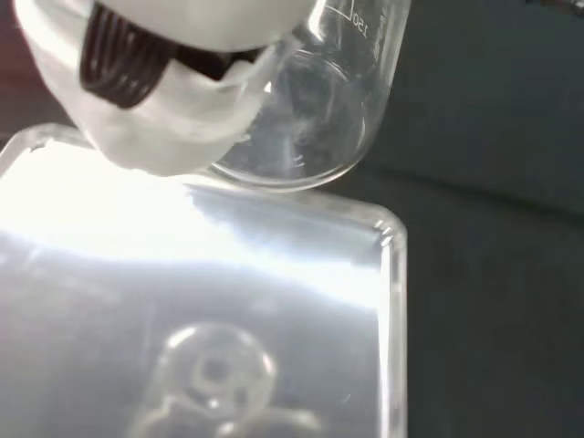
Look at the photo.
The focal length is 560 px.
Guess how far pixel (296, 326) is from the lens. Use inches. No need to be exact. ~12 inches
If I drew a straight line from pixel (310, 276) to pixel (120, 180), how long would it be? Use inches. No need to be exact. ~5 inches
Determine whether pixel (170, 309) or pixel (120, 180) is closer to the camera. pixel (170, 309)
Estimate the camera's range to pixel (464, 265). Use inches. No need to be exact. ~14 inches
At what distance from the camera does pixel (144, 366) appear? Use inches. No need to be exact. ~11 inches
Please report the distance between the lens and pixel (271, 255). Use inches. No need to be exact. ~13 inches
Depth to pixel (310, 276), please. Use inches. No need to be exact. ~13 inches
